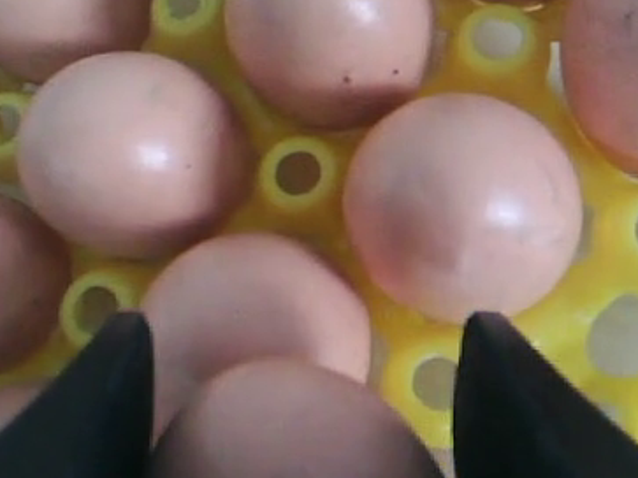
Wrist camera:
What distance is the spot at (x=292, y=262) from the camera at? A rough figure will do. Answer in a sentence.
The spot at (x=292, y=262) lies at roughly 16 cm from the camera.

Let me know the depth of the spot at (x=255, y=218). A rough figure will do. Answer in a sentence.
In camera coordinates, the spot at (x=255, y=218) has a depth of 18 cm.

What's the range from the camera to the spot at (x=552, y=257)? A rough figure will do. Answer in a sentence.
The camera depth at the spot at (x=552, y=257) is 15 cm.

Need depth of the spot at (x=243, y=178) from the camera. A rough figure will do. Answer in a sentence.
The picture puts the spot at (x=243, y=178) at a depth of 18 cm.

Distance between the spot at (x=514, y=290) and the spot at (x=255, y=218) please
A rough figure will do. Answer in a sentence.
The distance separating the spot at (x=514, y=290) and the spot at (x=255, y=218) is roughly 6 cm.

